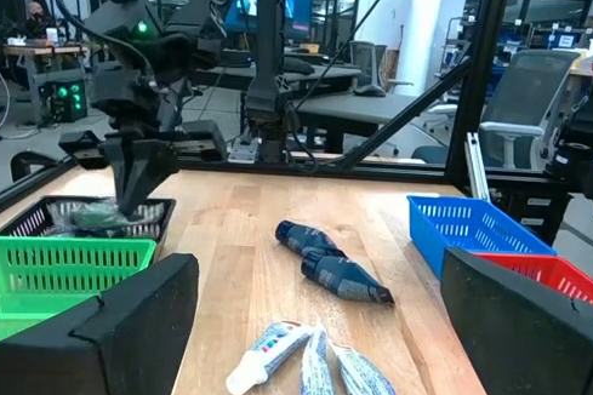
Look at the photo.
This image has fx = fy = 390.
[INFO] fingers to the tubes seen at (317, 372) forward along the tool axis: 12.0 cm
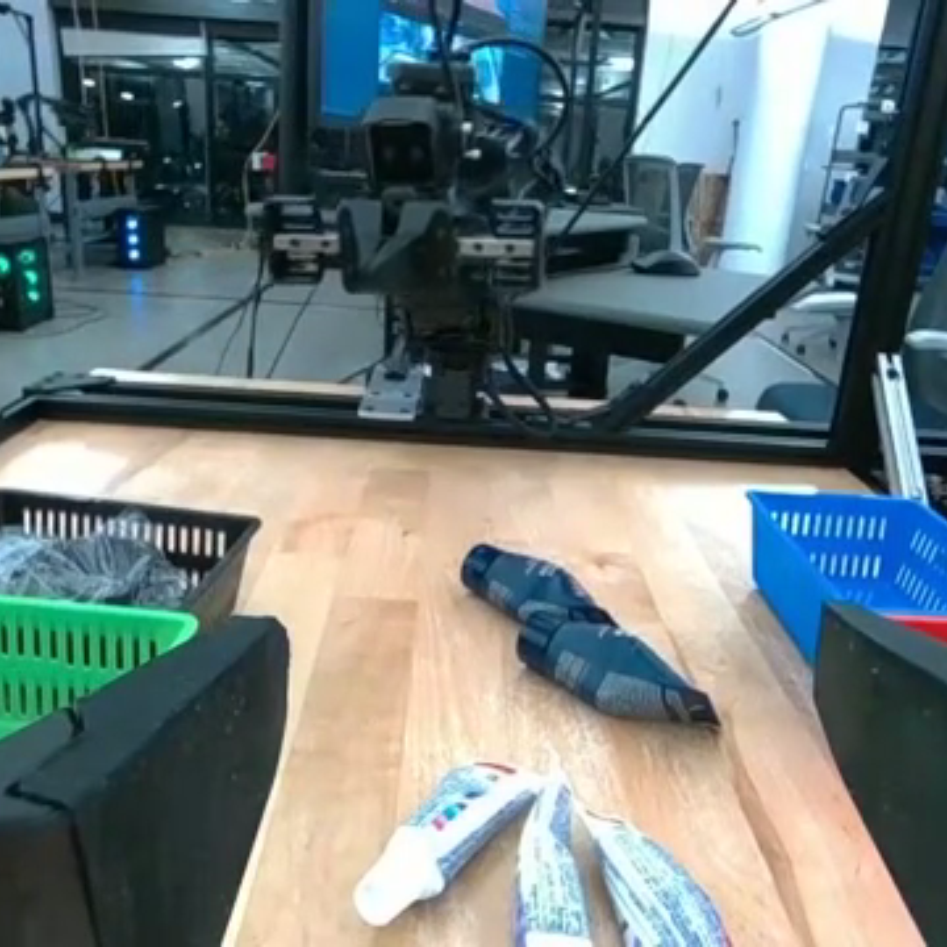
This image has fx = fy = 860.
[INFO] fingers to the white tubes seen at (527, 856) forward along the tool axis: 12.7 cm
